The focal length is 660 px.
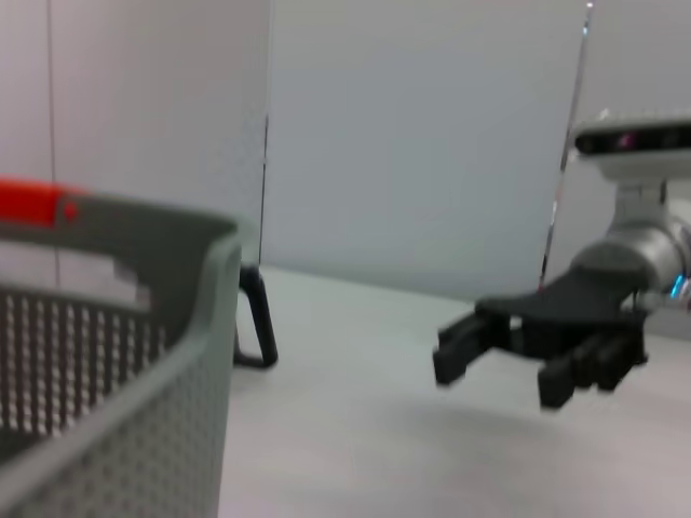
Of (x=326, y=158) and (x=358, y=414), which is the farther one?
(x=326, y=158)

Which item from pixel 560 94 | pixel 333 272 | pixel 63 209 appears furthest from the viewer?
pixel 333 272

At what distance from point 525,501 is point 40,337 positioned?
0.328m

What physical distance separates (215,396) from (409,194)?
599 mm

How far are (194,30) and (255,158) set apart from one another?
0.712ft

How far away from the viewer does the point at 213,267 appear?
27.2 cm

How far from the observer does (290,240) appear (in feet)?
3.047

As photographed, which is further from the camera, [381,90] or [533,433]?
[381,90]

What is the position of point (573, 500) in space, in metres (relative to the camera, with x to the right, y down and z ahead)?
(0.160, 0.161, 0.452)

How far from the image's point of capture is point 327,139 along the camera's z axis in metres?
0.877

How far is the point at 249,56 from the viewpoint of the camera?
0.827m

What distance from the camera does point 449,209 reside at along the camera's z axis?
86.3cm

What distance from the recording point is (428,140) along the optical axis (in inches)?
33.34

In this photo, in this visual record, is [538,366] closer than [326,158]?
Yes

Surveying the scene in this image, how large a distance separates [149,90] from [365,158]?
12.49 inches

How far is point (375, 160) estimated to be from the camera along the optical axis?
0.870m

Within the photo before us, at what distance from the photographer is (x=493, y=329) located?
1.286 feet

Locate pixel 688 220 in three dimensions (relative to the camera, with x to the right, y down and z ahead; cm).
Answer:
(22.8, -2.8, 43.4)

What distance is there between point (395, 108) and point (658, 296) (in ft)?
1.651

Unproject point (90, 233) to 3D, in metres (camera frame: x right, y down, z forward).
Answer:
(-0.140, -0.017, 0.372)

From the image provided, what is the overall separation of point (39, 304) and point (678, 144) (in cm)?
39.0

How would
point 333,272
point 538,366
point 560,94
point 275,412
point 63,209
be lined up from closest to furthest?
1. point 63,209
2. point 275,412
3. point 538,366
4. point 560,94
5. point 333,272

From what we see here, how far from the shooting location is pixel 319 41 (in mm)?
845
